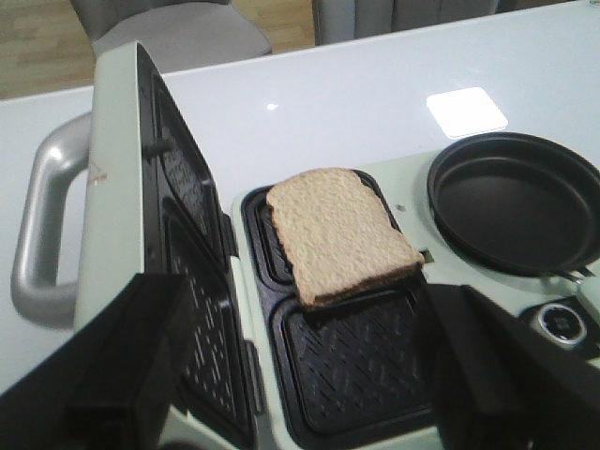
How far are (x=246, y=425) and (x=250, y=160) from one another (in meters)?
0.355

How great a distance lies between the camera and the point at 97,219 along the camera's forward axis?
0.668 ft

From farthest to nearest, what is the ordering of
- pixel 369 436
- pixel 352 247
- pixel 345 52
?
pixel 345 52 > pixel 352 247 > pixel 369 436

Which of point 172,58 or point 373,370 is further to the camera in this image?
point 172,58

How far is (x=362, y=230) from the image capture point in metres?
0.399

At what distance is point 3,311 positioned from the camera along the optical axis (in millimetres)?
443

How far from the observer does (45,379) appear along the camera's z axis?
0.073 meters

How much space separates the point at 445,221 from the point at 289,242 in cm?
13.7

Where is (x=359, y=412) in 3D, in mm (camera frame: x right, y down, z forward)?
(41, 145, 323)

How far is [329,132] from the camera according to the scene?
23.46 inches

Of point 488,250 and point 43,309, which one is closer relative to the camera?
point 43,309

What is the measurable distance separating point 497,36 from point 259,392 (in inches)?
26.11

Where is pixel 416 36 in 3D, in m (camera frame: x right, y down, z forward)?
(0.185, -0.268, 0.738)

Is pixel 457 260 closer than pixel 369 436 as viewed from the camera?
No

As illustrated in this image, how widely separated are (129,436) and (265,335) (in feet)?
0.965

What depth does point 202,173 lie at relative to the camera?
38.0 centimetres

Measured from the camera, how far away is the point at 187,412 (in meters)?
0.183

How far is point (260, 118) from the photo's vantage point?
0.619m

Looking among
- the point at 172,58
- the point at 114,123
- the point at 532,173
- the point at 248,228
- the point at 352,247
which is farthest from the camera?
the point at 172,58

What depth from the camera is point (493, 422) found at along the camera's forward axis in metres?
0.073

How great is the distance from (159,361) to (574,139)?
0.625 metres

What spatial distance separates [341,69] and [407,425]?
51.1 centimetres

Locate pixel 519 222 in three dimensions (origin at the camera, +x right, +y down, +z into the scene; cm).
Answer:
(20.1, 1.7, 42.4)
